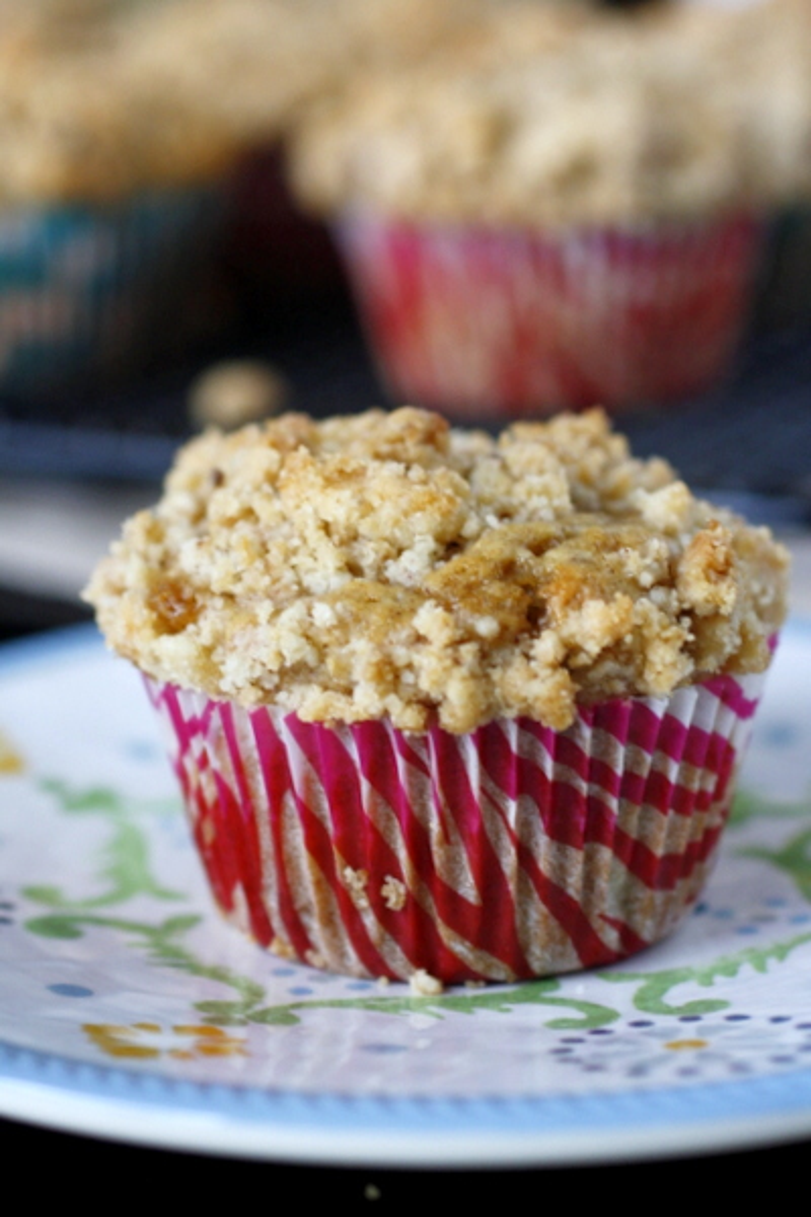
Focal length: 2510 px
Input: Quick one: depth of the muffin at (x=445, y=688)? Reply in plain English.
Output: The depth of the muffin at (x=445, y=688) is 10.2in.
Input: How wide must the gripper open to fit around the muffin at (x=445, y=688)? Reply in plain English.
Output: The muffin at (x=445, y=688) has a width of 2.9in.
